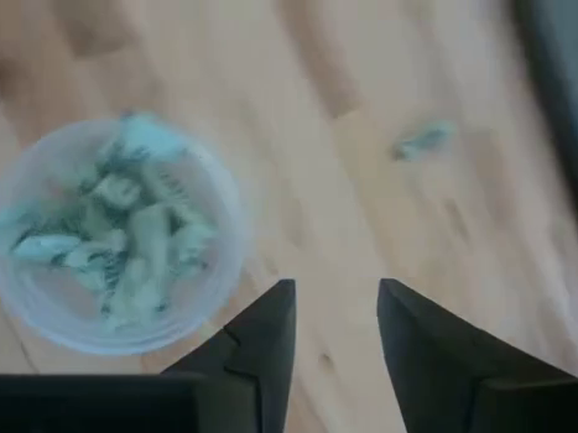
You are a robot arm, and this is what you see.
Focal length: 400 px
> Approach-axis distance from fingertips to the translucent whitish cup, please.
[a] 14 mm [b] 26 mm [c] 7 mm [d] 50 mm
[d]
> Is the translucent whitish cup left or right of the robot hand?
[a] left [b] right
[a]
